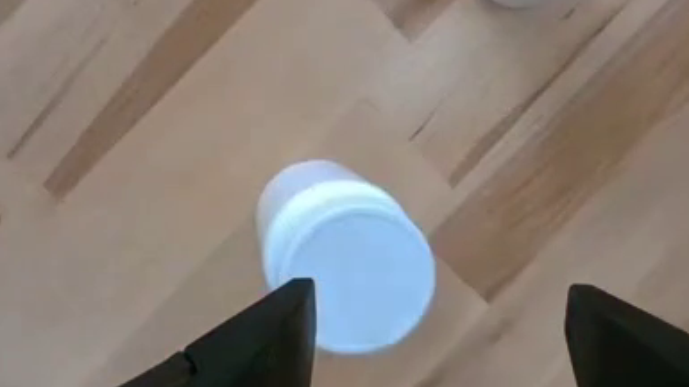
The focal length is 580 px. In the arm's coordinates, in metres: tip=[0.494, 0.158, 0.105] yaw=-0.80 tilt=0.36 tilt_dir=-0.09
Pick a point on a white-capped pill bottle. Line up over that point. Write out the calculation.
White-capped pill bottle: at (346, 258)
Going straight down, the gripper lands at: (411, 283)
Error right in the picture ≈ -0.016 m
Error up in the picture ≈ 0.007 m
Picture right, in the arm's axes = (cos(yaw), sin(yaw)) = (cos(-0.80), sin(-0.80)) = (0.697, -0.717)
Picture up, in the arm's axes = (-sin(yaw), cos(yaw)) = (0.717, 0.697)
Move = error right × picture right + error up × picture up = -0.016 × (0.697, -0.717) + 0.007 × (0.717, 0.697) = (-0.006, 0.016) m
Goal = tip + move = (0.494, 0.158) + (-0.006, 0.016) = (0.488, 0.174) m
Distance to move = √((-0.006)² + 0.016²) = 0.017 m
Lined up to begin with (within 0.02 m)? 0.017 < 0.02, so yes
